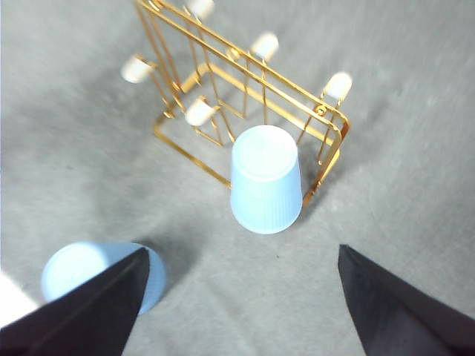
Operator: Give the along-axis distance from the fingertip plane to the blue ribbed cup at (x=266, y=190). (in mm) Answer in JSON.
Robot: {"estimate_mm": 159}
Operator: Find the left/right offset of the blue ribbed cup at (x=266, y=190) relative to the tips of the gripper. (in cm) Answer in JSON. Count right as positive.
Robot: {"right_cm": 1.9}
